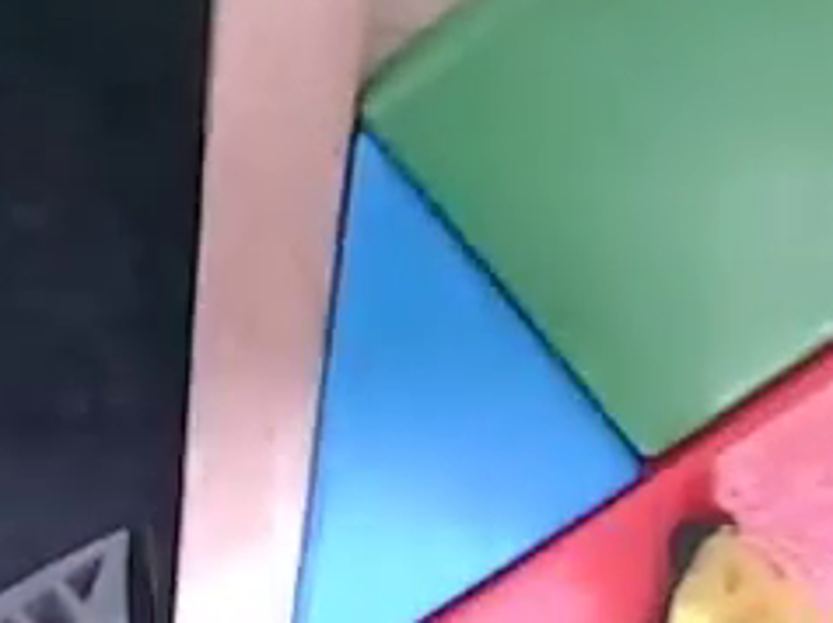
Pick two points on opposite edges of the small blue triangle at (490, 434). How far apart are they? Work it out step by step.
Physical span ≈ 2.3 cm
Edge pixels: (321, 413), (634, 452)
Span in the image = sqrt((634 - 321)^2 + (452 - 413)^2) = 315 px
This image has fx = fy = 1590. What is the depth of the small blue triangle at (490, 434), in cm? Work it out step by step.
Distance from the camera = focal length * physical span / span in the image = 1590 * 2.3 / 315 = 11.6 cm
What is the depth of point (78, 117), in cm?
11.4
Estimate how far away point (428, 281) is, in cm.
11.3
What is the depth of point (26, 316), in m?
0.119
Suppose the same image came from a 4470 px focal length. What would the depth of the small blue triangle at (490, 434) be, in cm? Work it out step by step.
Distance from the camera = focal length * physical span / span in the image = 4470 * 2.3 / 315 = 32.6 cm
